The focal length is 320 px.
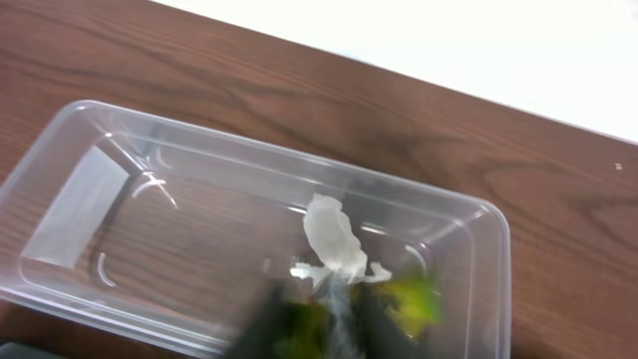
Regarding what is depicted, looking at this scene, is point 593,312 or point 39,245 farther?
point 593,312

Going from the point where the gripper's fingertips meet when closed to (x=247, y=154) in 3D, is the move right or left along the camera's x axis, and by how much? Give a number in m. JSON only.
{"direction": "left", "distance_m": 0.056}

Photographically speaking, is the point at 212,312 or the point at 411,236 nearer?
the point at 212,312

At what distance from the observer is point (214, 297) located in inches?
10.93

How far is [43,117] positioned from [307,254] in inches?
12.48

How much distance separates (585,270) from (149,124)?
1.349 ft

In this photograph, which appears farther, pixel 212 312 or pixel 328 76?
pixel 328 76

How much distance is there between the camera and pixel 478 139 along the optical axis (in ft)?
1.183

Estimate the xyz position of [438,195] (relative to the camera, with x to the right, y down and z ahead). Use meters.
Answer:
(0.084, 0.011, 0.235)

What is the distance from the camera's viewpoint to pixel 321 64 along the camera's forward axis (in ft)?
1.276

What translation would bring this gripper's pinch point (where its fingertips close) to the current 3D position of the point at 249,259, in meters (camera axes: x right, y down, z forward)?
(-0.064, 0.038, 0.197)

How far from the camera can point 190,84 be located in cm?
36.6

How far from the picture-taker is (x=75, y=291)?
27.1 centimetres

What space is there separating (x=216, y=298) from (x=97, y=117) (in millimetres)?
173

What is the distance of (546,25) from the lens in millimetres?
280

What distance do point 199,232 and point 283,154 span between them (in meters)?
0.123

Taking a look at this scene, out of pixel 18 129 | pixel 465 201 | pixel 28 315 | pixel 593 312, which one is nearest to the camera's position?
pixel 465 201

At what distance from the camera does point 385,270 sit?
0.295 m

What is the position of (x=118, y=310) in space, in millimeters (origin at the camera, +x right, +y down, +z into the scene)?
(-170, 109, 268)

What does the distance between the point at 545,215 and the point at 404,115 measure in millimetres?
179

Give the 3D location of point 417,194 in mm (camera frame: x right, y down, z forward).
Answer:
(71, 11, 239)

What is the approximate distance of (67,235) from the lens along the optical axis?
25.9 centimetres

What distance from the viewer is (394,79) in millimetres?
386

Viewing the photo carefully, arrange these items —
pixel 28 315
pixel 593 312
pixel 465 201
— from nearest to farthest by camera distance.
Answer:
pixel 465 201, pixel 28 315, pixel 593 312

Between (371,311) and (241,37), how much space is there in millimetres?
402

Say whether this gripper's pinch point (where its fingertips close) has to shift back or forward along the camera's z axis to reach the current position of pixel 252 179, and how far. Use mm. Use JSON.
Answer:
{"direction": "forward", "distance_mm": 196}

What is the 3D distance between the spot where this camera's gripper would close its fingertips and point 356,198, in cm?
17.6
